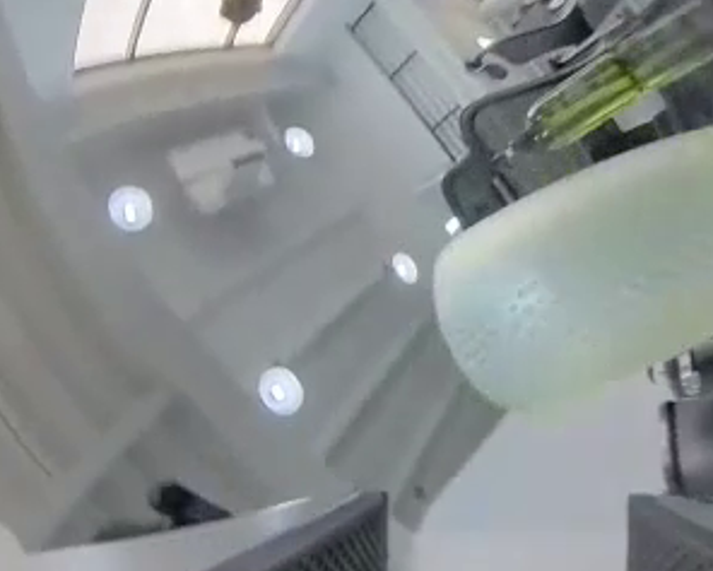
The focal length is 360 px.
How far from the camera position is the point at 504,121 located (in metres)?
0.861

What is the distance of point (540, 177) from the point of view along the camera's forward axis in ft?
2.819

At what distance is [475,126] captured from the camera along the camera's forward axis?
2.966 ft

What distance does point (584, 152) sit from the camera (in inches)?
32.29
